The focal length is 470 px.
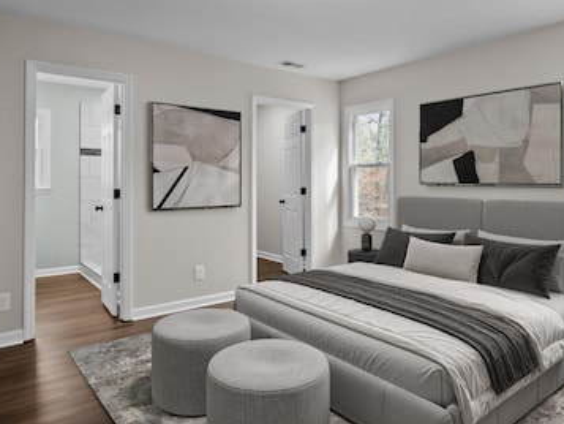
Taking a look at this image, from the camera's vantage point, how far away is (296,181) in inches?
237

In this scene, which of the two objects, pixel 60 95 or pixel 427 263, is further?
pixel 60 95

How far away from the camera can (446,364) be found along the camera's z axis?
2.05 meters

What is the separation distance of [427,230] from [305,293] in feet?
5.30

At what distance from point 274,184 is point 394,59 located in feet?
10.9

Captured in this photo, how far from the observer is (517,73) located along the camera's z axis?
3736mm

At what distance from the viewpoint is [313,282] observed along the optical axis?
3450 millimetres

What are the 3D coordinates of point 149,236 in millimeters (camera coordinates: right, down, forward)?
(-1188, 206, 4643)

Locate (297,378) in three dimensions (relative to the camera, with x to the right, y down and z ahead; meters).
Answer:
(0.08, 0.70, 2.09)

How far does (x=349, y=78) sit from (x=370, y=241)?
2.09 metres

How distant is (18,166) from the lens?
4.01 metres

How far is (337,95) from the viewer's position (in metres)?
5.83

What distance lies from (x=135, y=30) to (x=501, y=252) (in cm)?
351

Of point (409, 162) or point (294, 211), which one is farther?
point (294, 211)

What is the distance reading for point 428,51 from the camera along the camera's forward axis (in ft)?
14.2

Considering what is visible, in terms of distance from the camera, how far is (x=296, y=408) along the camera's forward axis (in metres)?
2.03

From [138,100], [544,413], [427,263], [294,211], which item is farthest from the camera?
[294,211]

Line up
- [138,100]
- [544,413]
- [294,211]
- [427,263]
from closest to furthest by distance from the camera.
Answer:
[544,413]
[427,263]
[138,100]
[294,211]

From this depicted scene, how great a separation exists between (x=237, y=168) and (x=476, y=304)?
9.98 feet

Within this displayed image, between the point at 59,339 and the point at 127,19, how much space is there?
2.58 metres

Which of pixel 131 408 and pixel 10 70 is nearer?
pixel 131 408

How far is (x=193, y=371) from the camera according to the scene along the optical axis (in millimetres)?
2677

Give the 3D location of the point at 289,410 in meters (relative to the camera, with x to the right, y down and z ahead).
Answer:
(0.05, 0.80, 2.02)
